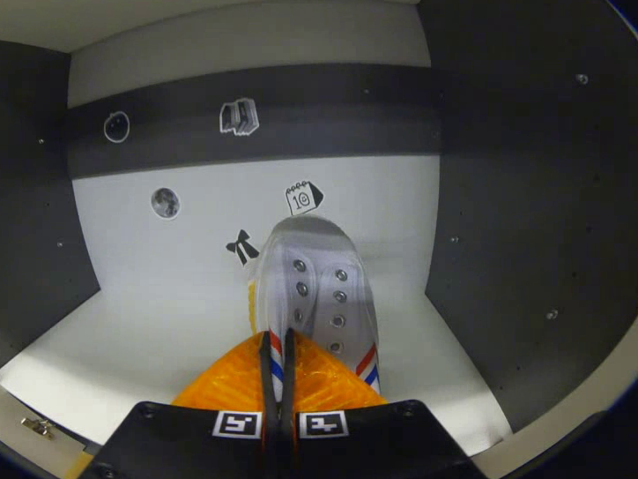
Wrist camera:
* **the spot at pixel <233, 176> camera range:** 29.0 centimeters.
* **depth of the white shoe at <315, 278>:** 16.2 centimeters.
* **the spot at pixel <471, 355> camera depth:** 23.2 centimeters.
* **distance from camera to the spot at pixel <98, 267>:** 32.6 centimeters.
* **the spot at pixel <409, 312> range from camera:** 33.6 centimeters.
